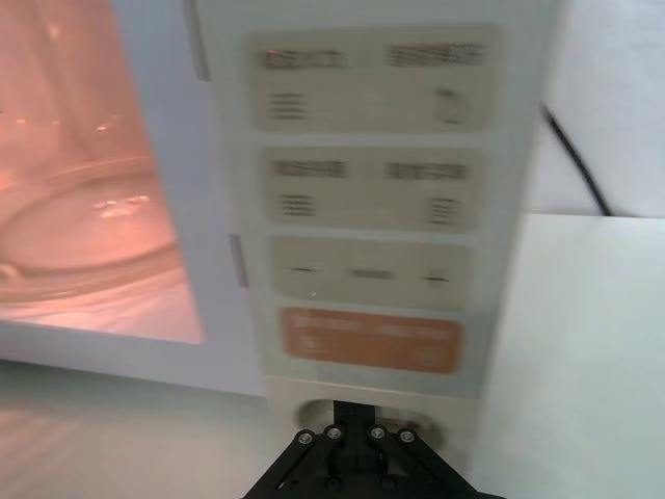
Along its longest axis, the orange key measures 6 centimetres.
Seen from the camera, the button lies at a depth of 16 centimetres.
The depth of the orange key is 13 centimetres.
